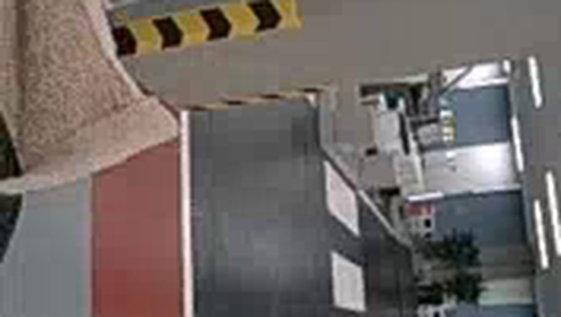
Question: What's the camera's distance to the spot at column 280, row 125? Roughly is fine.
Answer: 546 centimetres

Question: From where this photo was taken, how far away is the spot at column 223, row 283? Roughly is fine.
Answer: 375 centimetres

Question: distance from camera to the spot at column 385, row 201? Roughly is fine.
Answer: 1187 centimetres

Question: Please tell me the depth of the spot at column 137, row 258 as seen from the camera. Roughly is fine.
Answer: 279 centimetres

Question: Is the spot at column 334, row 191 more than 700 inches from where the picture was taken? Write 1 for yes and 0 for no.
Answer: 0

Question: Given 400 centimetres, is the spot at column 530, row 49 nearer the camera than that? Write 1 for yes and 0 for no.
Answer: 1

